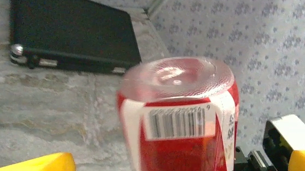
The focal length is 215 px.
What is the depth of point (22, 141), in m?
0.396
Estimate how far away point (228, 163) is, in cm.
12.5
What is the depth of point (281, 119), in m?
0.173
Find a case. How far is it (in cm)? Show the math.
Position in the image: (71, 28)
Edges: (10, 23), (133, 31)
Size in pixels = sqrt((133 - 10)**2 + (31 - 23)**2) = 123 px
Real size ~ 29.6 cm
Depth = focal length * real size / size in pixels = 215 * 29.6 / 123 = 51.7 cm
